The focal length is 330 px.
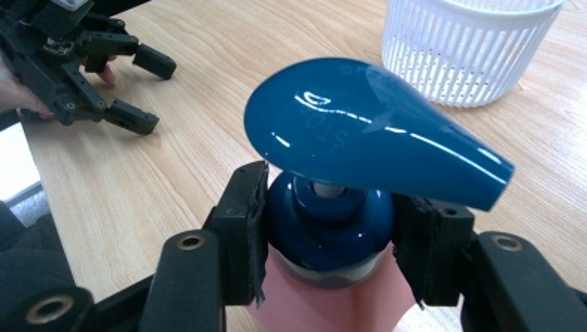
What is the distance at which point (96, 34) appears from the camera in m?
0.305

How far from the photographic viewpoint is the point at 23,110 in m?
0.354

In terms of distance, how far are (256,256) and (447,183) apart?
0.048 m

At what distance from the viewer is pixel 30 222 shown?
103.7 cm

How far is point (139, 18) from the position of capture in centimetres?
46.2

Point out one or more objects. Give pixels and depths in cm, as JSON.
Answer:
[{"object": "basket", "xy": [467, 40], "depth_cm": 22.7}]

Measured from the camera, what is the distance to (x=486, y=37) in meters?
0.219

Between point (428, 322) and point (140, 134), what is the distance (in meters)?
0.277

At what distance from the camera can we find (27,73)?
0.842 ft

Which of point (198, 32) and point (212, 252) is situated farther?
point (198, 32)

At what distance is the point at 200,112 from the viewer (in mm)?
320

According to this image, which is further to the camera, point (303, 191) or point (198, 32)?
point (198, 32)

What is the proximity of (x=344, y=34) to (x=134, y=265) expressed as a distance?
1.046 feet

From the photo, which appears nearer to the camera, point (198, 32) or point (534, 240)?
point (534, 240)

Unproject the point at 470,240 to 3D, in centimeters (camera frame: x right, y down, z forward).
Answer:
(3.9, 1.7, 7.1)

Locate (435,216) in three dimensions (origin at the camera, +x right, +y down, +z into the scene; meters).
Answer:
(0.032, 0.011, 0.072)

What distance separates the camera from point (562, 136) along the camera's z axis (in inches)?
10.00

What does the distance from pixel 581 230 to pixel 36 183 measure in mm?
1406
